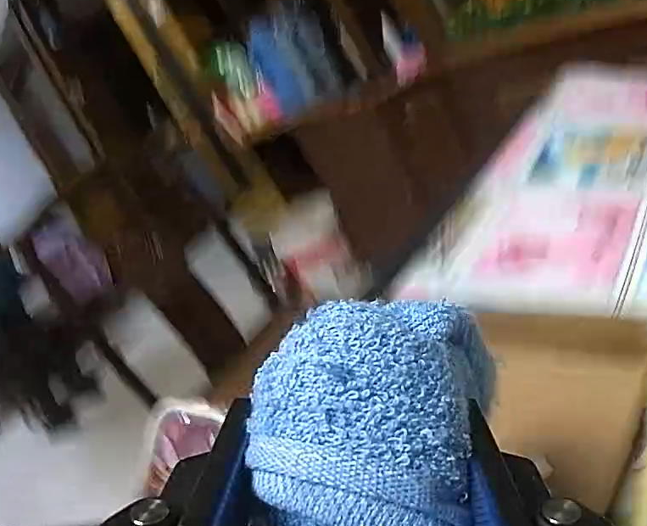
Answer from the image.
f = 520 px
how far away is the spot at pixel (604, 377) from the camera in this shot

Approx. 10.7 inches.

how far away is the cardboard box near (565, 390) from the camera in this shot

Approx. 11.2 inches.

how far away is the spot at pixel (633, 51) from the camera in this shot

Approx. 42.3 inches.

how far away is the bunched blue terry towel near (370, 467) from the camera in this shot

Approx. 3.6 inches.

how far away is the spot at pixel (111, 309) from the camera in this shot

Approx. 132.9 inches.

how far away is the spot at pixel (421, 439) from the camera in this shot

Approx. 3.7 inches.

